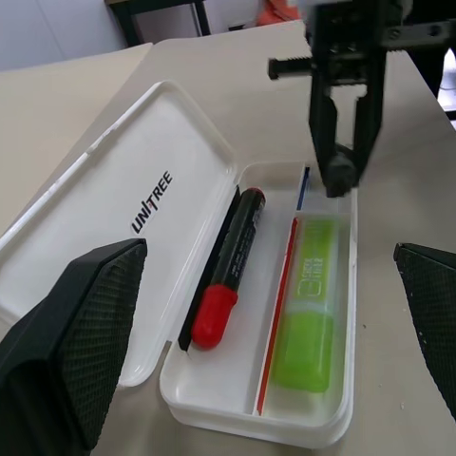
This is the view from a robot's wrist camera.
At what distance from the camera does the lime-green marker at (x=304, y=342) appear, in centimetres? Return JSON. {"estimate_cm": 18.1}
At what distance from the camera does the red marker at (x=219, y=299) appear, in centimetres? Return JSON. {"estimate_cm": 21.0}
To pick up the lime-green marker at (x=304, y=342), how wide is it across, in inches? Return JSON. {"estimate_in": 1.0}
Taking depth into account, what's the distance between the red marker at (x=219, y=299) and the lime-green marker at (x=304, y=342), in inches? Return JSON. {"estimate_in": 2.1}
